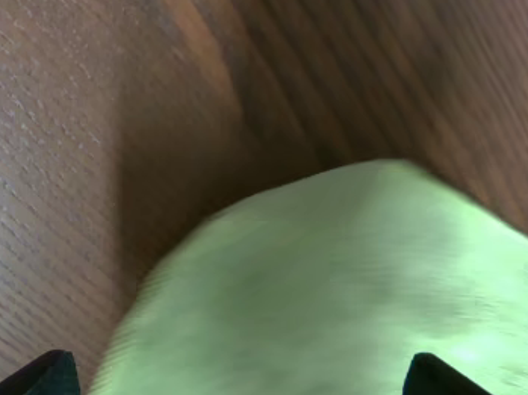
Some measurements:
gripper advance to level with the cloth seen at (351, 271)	4.1 inches
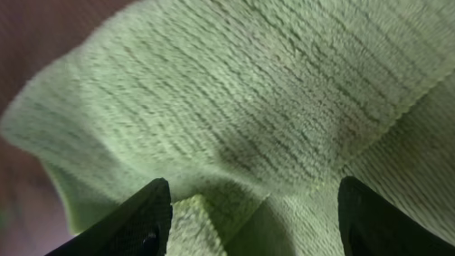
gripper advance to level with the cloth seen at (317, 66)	1.5 inches
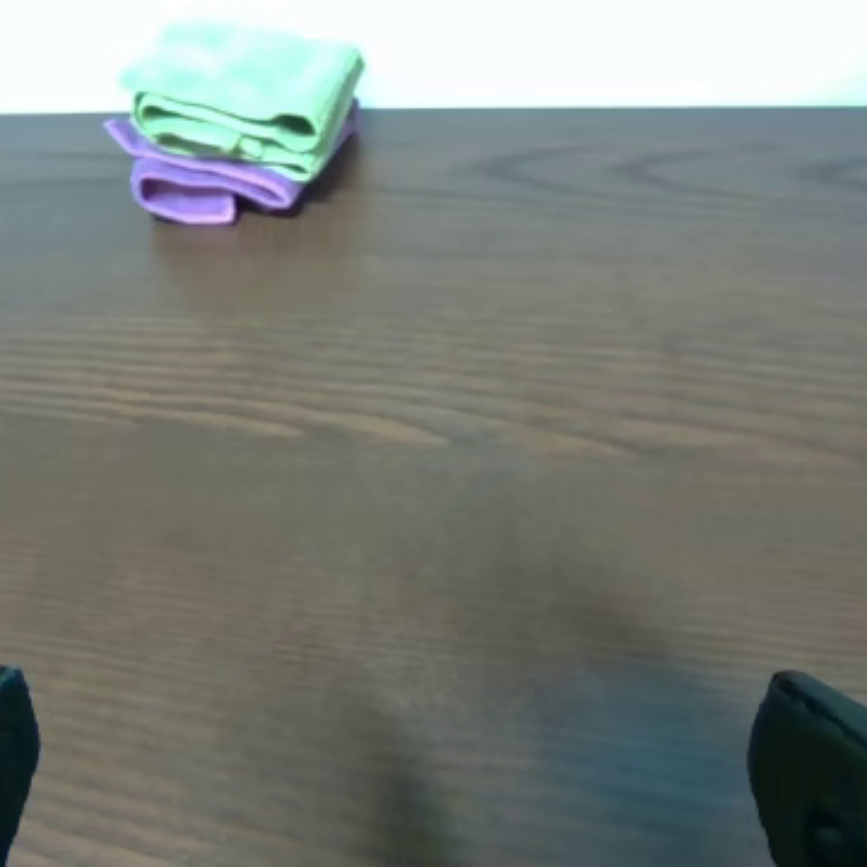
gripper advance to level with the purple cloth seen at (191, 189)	16.2 inches
